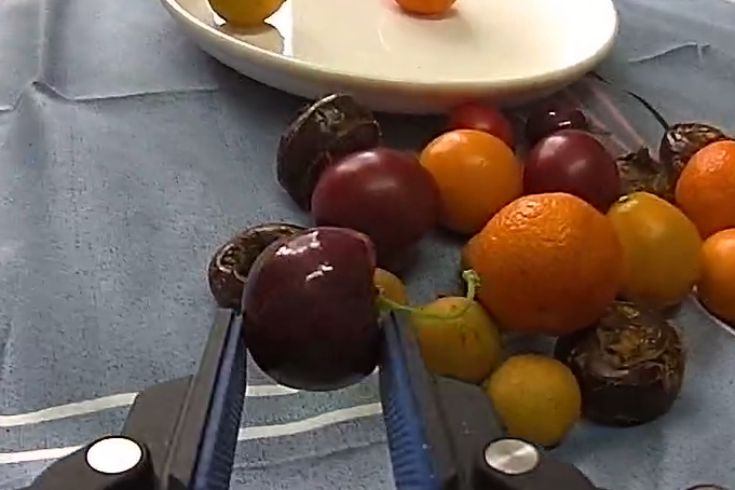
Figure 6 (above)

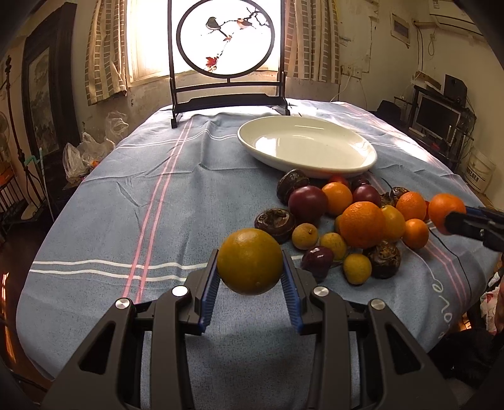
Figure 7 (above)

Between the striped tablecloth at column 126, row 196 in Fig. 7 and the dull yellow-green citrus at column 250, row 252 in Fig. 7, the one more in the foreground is the dull yellow-green citrus.
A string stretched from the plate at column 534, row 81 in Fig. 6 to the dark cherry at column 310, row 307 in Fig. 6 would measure 19.2 centimeters.
